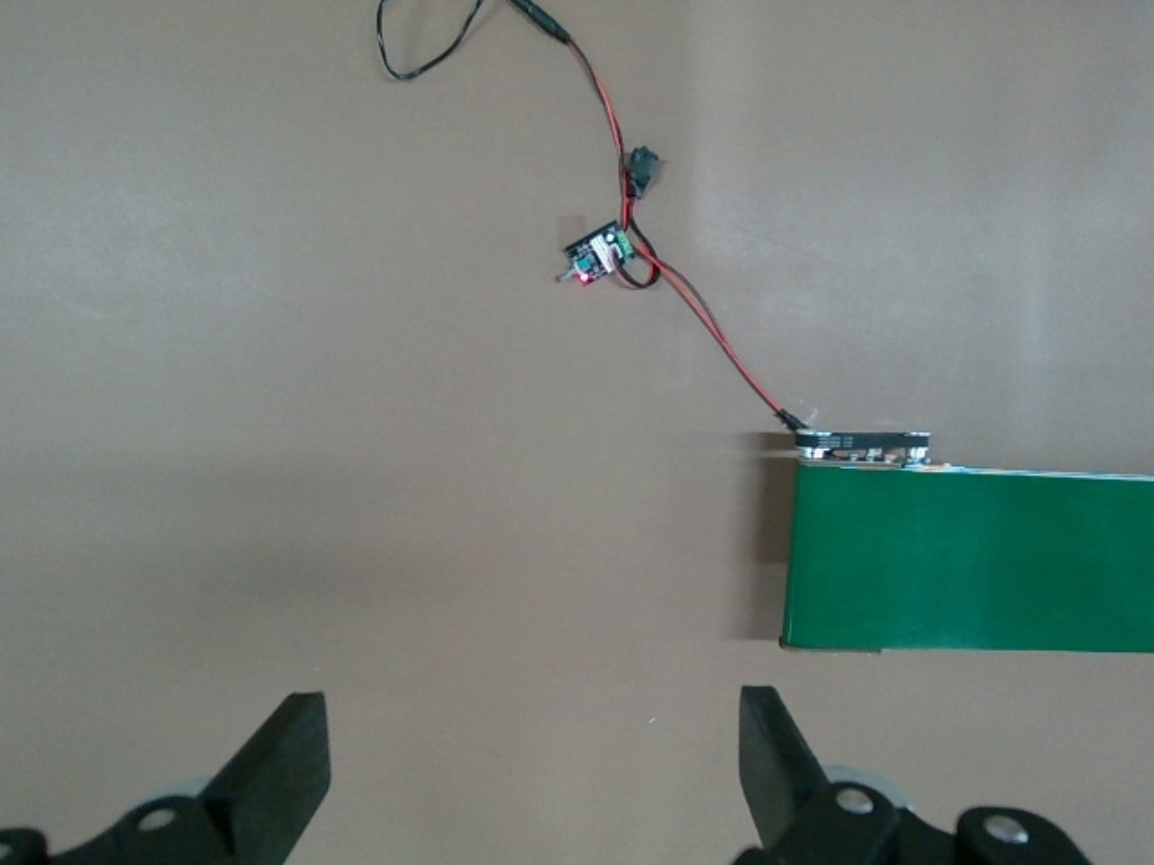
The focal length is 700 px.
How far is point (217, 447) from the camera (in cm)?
58.7
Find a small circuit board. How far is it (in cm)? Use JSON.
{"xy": [603, 251], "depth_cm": 57.4}
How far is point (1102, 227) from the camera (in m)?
0.603
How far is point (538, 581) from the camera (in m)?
0.618
